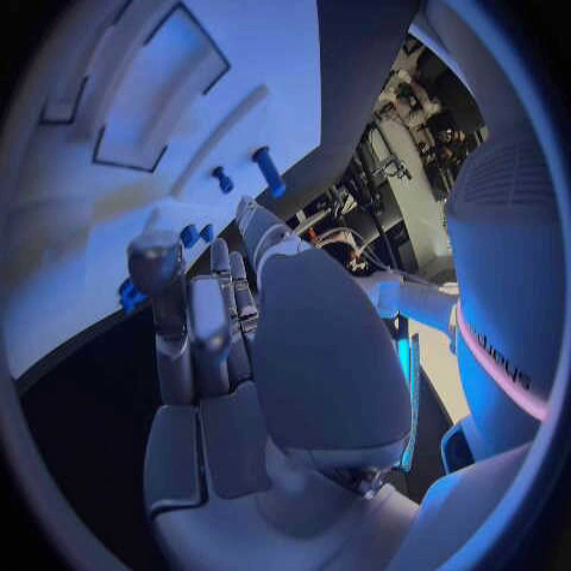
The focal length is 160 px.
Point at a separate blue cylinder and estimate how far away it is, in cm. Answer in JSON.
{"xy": [262, 157], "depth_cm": 14.6}
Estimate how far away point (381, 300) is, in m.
0.46
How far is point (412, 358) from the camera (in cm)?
44.0
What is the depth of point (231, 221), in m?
0.28
